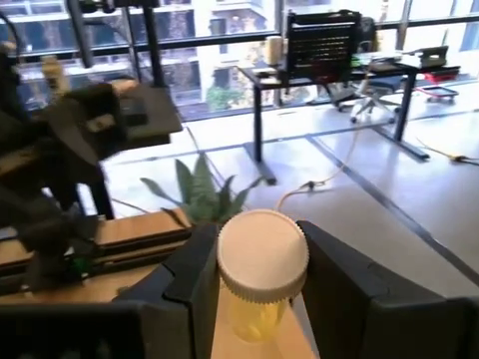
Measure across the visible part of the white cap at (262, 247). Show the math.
Real size ≈ 2.6 cm
Edges: (262, 209), (262, 302)
Size in the image = 302 - 209 = 93 px
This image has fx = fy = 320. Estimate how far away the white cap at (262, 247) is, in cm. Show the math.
Distance = focal length × real size / size in the image = 320 × 2.6 / 93 = 8.9 cm
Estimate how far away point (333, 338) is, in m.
0.074
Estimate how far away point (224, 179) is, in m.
2.604
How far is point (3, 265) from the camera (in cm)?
66.4
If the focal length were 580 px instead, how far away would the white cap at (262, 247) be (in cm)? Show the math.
Distance = focal length × real size / size in the image = 580 × 2.6 / 93 = 16.2 cm
